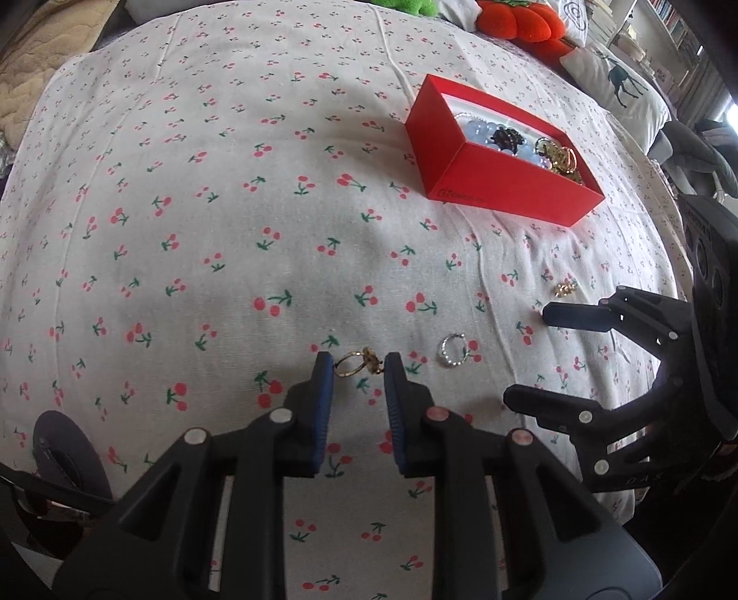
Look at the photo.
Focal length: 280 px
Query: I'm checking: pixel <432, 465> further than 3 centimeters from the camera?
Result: Yes.
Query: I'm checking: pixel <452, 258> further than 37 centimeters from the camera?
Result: No.
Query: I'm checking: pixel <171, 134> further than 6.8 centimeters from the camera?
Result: Yes.
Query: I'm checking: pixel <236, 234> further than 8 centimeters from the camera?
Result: Yes.
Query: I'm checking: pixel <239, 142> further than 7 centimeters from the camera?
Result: Yes.
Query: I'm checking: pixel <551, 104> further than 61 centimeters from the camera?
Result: No.
